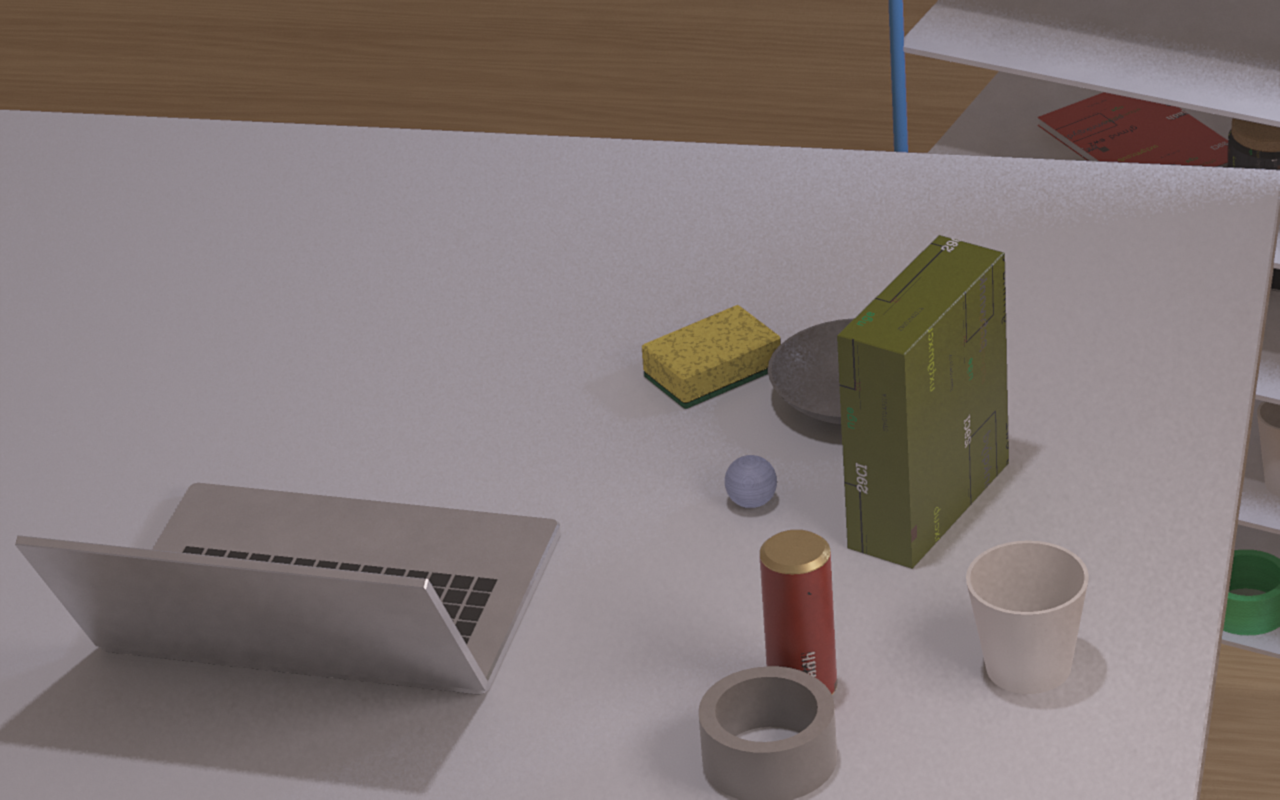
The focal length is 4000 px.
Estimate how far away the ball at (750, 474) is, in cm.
323.1
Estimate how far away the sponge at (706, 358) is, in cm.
339.4
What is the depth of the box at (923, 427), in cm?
317.3
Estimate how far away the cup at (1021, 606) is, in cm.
304.6
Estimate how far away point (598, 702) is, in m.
3.043
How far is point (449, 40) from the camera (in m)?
5.642
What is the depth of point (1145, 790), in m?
2.915
